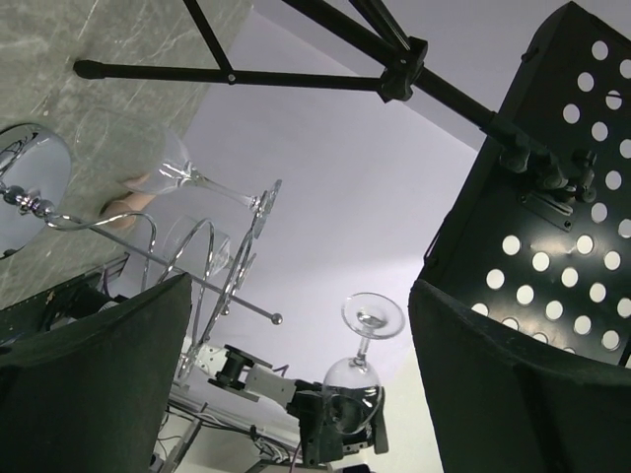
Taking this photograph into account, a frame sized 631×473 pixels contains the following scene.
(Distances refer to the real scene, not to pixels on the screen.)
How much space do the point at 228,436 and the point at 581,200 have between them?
0.998 m

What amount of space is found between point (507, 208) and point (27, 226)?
0.522m

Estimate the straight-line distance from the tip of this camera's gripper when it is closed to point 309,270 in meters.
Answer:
0.950

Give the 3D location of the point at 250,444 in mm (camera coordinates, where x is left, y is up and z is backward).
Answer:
(173, -563, -1047)

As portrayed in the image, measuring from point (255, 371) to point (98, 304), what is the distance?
13.73 inches

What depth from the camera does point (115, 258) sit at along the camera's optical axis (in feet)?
2.978

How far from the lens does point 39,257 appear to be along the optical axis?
519 mm

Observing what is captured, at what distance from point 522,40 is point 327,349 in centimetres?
88.3

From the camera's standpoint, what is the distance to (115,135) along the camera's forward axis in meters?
0.391

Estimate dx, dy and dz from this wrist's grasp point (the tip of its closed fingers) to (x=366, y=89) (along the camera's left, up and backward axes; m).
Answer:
(-0.056, 0.161, -0.219)

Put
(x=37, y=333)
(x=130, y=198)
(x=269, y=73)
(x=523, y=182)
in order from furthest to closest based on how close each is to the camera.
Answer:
(x=130, y=198), (x=37, y=333), (x=523, y=182), (x=269, y=73)

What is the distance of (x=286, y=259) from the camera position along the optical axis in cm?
108.0

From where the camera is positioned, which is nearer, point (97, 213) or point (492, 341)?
point (492, 341)

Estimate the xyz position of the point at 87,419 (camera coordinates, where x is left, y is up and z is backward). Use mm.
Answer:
(49, -39, -82)

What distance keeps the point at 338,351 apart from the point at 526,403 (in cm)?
112.9

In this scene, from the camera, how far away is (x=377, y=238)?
1.117m

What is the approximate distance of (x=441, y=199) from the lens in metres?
1.127

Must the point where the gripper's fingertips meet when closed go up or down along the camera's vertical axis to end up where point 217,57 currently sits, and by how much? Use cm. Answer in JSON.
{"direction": "up", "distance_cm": 19.0}

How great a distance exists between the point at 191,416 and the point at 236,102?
0.838 metres

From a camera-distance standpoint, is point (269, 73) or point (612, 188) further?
point (612, 188)

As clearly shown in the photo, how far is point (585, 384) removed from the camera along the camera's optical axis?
50 millimetres

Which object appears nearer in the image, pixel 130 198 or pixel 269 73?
pixel 269 73

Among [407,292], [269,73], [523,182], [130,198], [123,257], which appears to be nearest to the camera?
[269,73]

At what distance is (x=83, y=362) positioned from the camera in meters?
0.080

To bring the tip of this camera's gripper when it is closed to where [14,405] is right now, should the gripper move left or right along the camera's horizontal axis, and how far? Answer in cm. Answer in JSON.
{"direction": "left", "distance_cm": 4.3}

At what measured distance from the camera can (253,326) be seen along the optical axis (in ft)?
3.590

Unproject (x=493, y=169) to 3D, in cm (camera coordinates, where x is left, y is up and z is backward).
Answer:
(-20.1, 7.7, -43.0)
